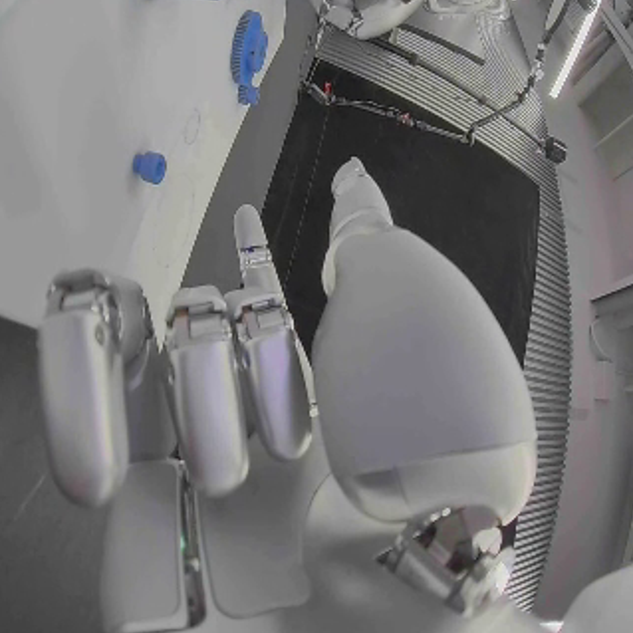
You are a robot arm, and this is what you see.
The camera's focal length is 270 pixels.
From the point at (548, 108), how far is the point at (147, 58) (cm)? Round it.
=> 278 cm.
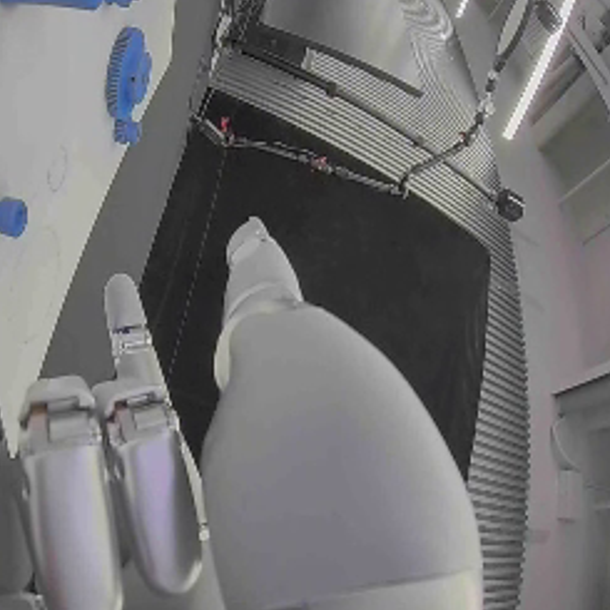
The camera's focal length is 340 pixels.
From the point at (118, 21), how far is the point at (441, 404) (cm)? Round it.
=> 128 cm.
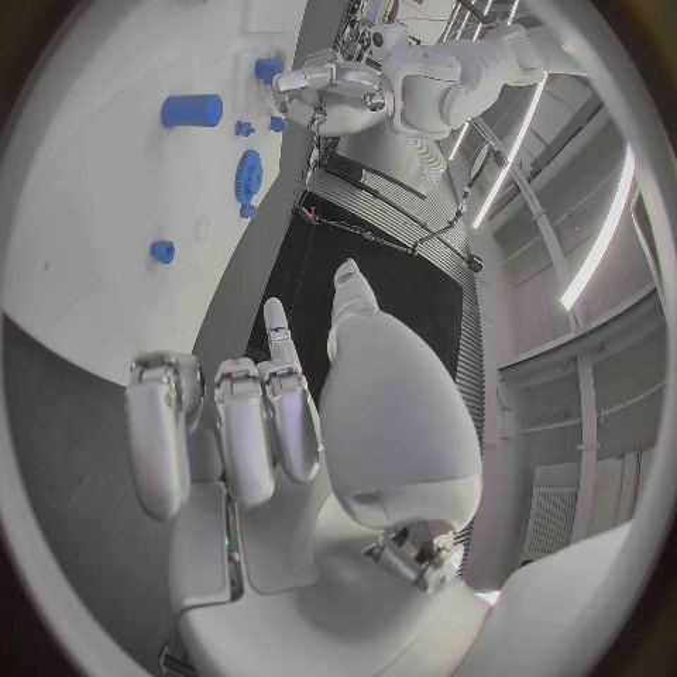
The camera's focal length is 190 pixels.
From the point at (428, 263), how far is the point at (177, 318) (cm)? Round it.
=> 143 cm.
